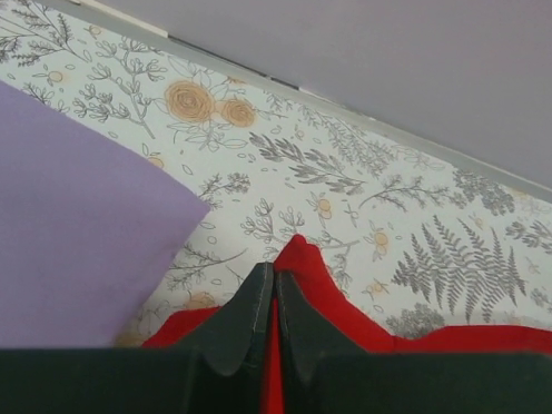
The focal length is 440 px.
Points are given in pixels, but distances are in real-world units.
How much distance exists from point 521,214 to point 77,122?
16.93 inches

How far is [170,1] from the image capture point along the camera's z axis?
0.36m

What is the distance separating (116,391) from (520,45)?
41.3cm

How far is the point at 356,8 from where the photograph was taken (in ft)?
1.13

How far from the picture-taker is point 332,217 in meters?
0.36

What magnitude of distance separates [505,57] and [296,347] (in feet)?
1.24

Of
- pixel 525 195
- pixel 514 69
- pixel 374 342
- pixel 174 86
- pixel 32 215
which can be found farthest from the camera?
pixel 525 195

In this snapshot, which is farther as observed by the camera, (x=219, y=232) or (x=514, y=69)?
(x=514, y=69)

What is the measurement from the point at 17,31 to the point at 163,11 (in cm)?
11.2

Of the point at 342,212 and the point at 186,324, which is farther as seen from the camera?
the point at 342,212

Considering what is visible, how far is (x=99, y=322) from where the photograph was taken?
0.798 feet

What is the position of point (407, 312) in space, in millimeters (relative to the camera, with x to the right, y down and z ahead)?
(108, 86, 353)

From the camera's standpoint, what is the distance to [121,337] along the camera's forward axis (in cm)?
26.3

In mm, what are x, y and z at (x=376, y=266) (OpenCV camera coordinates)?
(83, 49, 359)

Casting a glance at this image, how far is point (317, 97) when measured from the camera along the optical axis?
41.6 centimetres

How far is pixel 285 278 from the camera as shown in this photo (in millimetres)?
128

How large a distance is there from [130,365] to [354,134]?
393 mm

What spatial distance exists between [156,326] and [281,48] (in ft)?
0.84

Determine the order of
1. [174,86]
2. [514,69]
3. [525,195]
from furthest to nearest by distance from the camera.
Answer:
[525,195] → [514,69] → [174,86]

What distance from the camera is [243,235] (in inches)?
12.70

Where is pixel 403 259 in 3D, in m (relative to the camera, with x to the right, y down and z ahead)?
(0.109, 0.045, 0.372)

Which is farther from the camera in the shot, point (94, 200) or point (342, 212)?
point (342, 212)

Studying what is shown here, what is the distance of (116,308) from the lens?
0.25 m
